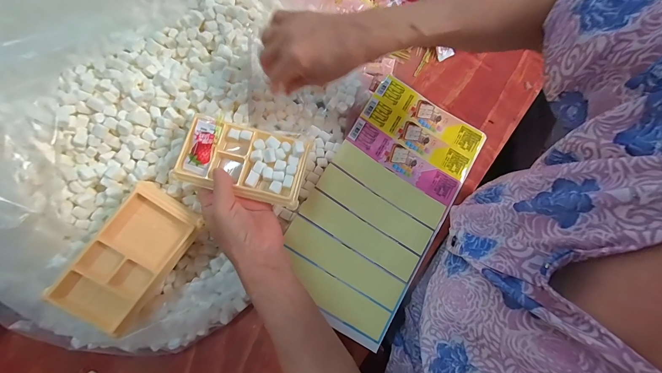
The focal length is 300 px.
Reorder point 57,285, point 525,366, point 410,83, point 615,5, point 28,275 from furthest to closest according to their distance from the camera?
point 410,83
point 28,275
point 57,285
point 615,5
point 525,366

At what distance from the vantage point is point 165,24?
390 mm

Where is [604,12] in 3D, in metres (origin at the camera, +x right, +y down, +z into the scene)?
(0.219, -0.140, 0.237)

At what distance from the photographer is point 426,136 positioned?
1.408 ft

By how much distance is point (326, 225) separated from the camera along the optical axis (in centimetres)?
37.5

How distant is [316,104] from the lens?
1.381 ft

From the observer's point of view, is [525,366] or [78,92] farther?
[78,92]

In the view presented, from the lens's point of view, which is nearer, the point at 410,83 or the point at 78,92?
the point at 78,92

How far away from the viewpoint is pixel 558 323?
192mm

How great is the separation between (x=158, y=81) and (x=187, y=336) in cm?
30.3

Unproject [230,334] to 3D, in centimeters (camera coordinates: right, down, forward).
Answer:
(-12.7, 18.7, 37.4)

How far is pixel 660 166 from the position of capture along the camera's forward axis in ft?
0.593

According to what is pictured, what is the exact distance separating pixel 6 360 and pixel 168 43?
433 millimetres

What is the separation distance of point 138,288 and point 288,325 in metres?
0.158

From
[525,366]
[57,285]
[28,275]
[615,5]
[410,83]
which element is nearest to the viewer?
[525,366]

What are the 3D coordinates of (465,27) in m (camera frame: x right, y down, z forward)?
(0.132, -0.156, 0.290)

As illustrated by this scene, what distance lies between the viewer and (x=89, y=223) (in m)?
0.338

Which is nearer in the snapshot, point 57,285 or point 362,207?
point 57,285

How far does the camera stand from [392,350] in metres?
0.429

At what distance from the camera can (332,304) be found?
0.363 meters

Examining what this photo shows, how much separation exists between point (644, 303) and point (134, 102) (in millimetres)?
472

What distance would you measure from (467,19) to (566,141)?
0.482 ft

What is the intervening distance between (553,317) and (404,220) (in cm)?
21.4
